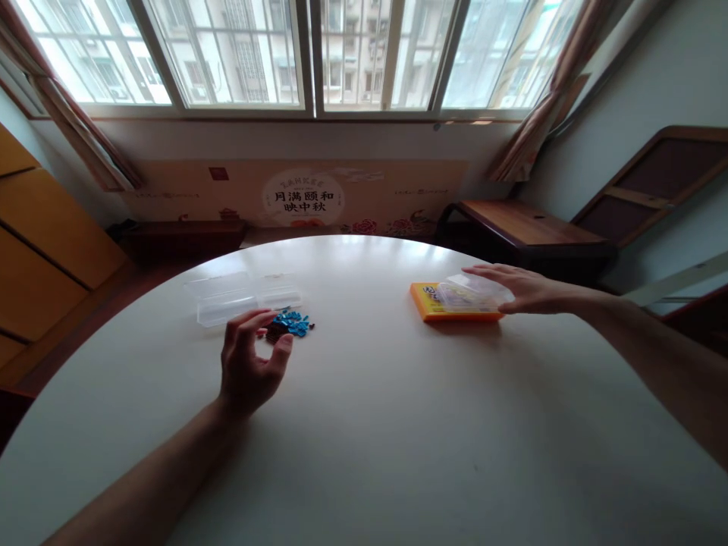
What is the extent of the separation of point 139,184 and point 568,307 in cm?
214.7

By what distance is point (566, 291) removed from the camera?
30.6 centimetres

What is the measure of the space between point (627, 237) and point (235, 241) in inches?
89.00

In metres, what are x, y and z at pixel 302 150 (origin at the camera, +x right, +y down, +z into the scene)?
(-0.395, -1.025, 1.497)

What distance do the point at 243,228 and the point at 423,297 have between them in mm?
1838

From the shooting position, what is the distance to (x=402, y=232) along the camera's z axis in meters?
2.154

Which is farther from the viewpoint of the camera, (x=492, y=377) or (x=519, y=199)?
(x=519, y=199)

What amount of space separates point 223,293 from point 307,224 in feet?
5.367

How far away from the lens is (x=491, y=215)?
1.572m

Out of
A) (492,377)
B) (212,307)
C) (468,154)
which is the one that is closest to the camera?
(492,377)

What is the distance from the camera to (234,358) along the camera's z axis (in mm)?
234

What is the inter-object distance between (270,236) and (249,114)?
0.982 metres

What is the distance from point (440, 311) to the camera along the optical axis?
404 mm

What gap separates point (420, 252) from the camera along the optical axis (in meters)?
2.748

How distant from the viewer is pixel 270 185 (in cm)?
160.3

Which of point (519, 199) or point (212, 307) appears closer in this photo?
point (212, 307)

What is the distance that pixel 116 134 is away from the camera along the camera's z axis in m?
1.190

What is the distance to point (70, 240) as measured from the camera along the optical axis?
974 mm

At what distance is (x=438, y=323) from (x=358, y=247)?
199.3 cm

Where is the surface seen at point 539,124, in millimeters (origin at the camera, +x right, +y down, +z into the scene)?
(1010, -1149, 1533)

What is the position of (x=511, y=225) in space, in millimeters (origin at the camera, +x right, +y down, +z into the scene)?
(810, -349, 1444)

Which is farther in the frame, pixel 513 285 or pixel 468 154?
pixel 468 154

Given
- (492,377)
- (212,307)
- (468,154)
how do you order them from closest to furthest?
(492,377)
(212,307)
(468,154)
